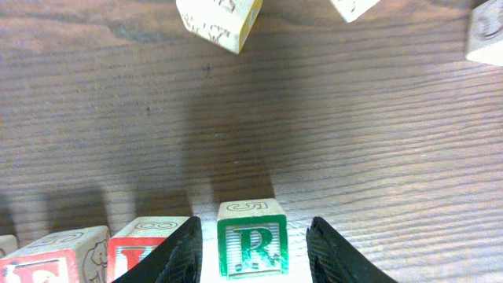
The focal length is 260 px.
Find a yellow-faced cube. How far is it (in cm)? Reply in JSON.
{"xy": [218, 20], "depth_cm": 10.6}
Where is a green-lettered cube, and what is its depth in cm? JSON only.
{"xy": [252, 219], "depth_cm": 10.8}
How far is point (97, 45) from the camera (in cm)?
13.1
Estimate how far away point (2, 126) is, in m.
0.128
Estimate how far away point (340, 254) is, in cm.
6.7
